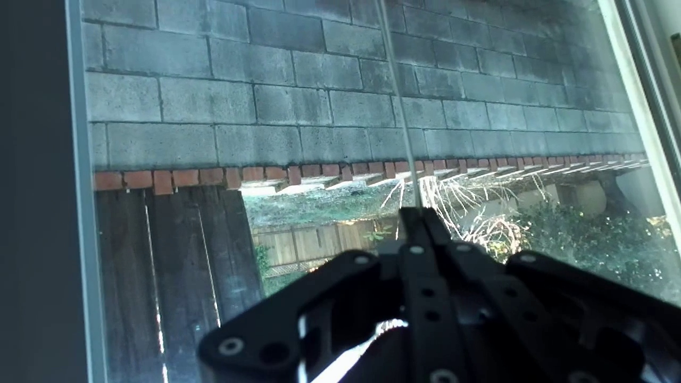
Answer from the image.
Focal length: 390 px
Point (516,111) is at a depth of 2728 millimeters.
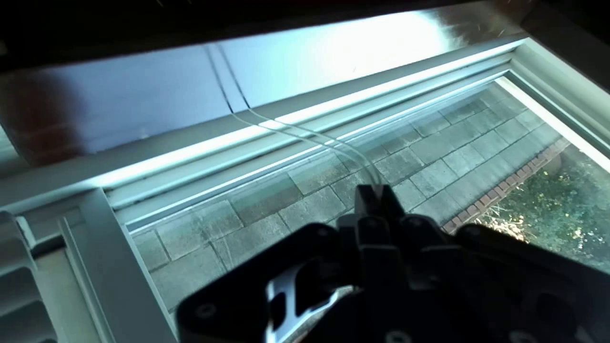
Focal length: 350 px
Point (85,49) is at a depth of 171 millimeters.
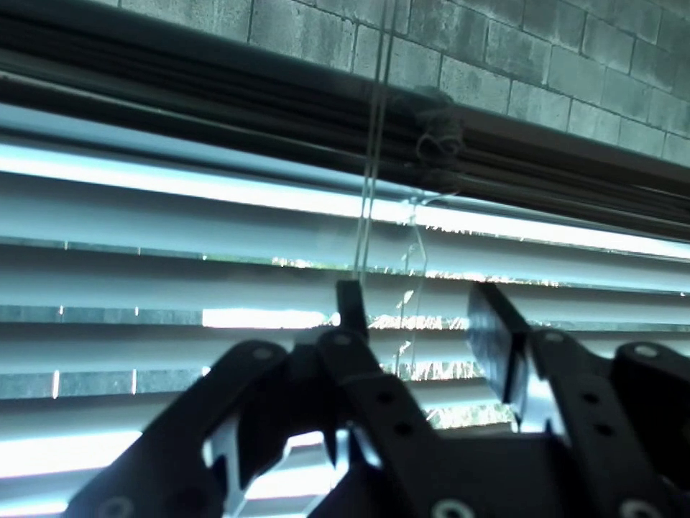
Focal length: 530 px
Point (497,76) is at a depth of 2247 millimeters.
